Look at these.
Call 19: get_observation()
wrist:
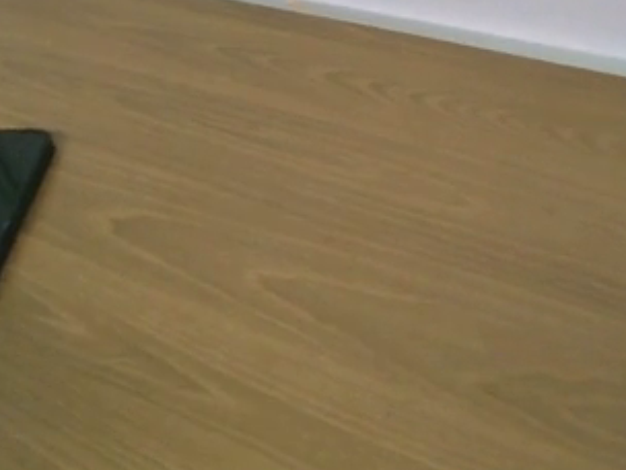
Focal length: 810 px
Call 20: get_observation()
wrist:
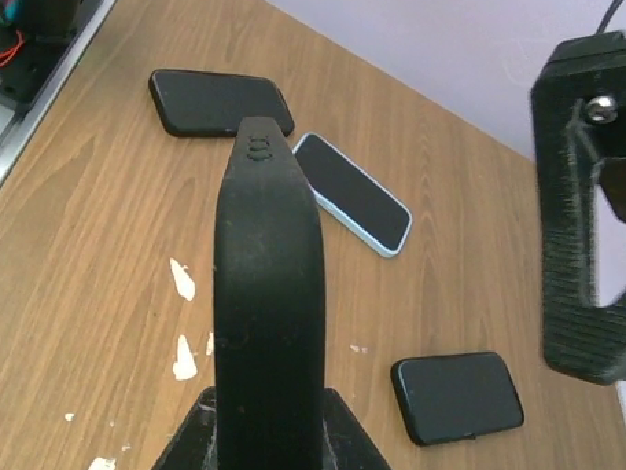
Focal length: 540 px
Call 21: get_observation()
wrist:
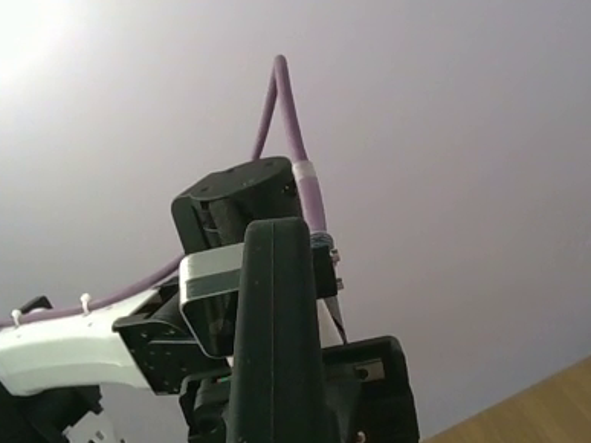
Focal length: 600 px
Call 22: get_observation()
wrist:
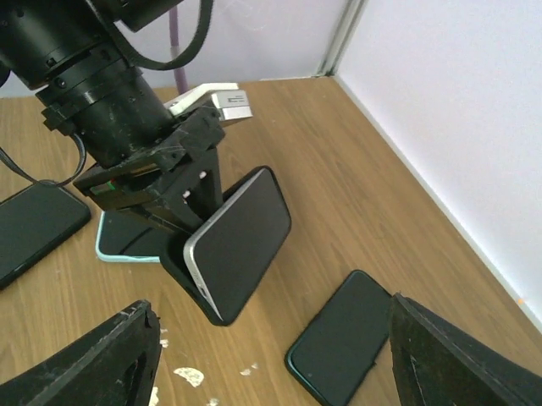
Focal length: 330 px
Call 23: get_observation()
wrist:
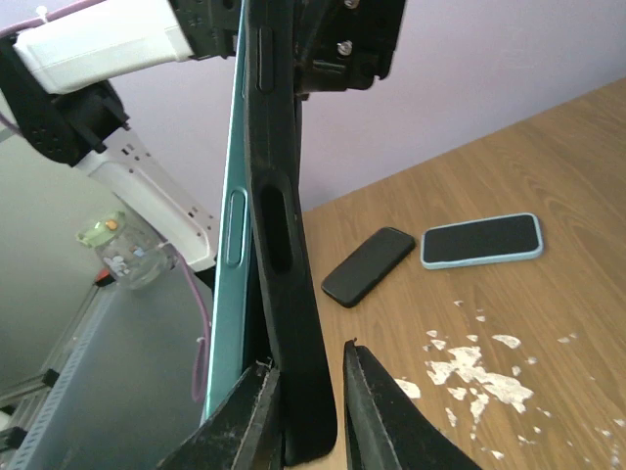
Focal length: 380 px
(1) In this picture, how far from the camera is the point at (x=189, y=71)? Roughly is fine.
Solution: 0.69 m
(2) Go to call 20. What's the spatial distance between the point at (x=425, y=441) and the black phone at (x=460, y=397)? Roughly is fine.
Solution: 0.07 m
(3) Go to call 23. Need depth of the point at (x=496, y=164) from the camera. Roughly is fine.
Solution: 0.64 m
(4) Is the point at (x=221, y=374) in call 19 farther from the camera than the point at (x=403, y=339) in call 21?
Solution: No
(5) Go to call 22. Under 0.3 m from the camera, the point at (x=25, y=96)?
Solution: No
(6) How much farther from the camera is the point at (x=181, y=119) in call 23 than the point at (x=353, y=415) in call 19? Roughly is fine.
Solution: 0.35 m
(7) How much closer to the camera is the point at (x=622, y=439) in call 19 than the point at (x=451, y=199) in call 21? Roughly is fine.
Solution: 0.43 m
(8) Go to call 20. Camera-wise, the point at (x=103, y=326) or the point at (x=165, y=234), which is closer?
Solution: The point at (x=103, y=326)
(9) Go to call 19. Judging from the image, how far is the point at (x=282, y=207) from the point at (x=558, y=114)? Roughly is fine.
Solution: 0.18 m
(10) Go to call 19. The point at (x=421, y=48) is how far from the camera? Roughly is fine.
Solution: 0.56 m
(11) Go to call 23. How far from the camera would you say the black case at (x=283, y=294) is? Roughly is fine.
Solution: 0.08 m
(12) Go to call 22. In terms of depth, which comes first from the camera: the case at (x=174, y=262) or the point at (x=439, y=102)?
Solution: The case at (x=174, y=262)
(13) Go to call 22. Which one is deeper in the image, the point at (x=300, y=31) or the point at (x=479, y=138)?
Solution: The point at (x=300, y=31)
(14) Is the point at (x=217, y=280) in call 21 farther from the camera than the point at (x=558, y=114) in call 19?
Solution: No
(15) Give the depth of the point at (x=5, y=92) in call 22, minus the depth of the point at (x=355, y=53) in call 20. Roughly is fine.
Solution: -0.34 m
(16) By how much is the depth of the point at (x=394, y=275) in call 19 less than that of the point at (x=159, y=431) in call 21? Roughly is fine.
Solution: 0.41 m
